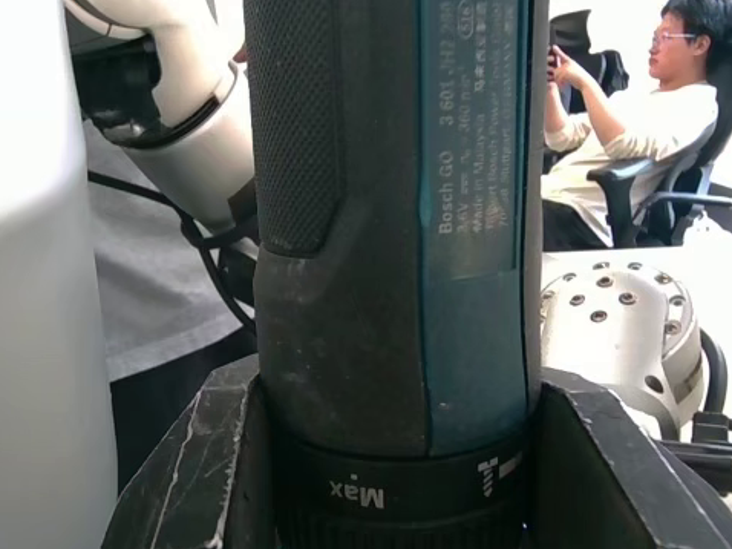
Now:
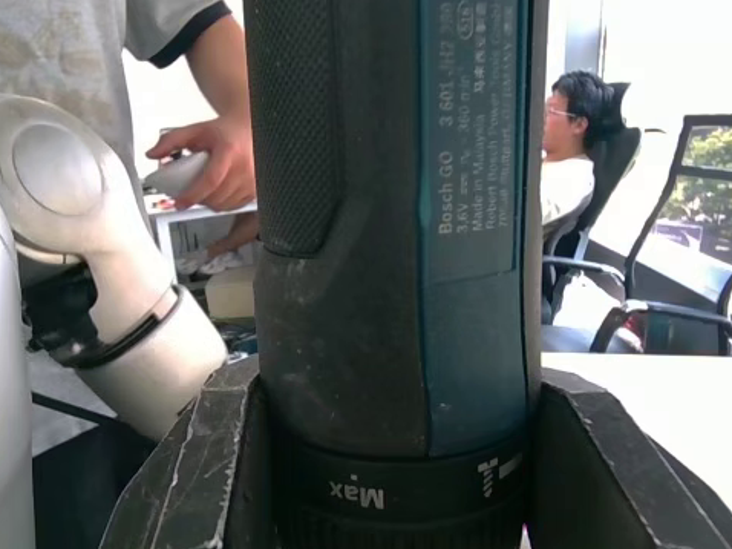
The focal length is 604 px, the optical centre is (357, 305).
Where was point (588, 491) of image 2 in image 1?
on the gripper
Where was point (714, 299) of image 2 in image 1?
out of view
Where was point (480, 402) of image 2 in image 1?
on the gripper
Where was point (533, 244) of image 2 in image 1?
on the gripper
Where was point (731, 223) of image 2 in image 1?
out of view
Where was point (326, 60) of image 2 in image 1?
on the gripper
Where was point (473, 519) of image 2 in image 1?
on the gripper
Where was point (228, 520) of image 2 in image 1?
on the gripper
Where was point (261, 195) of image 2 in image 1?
on the gripper
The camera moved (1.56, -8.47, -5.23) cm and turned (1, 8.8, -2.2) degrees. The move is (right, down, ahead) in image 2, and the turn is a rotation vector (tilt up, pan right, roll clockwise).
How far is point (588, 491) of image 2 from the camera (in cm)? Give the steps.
Match in image 1: it moves with the camera, so can't triangulate
Estimated depth ≈ 6.8 cm
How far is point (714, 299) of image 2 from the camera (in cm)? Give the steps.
Match in image 1: out of view, so can't triangulate
Estimated depth ≈ 131.0 cm
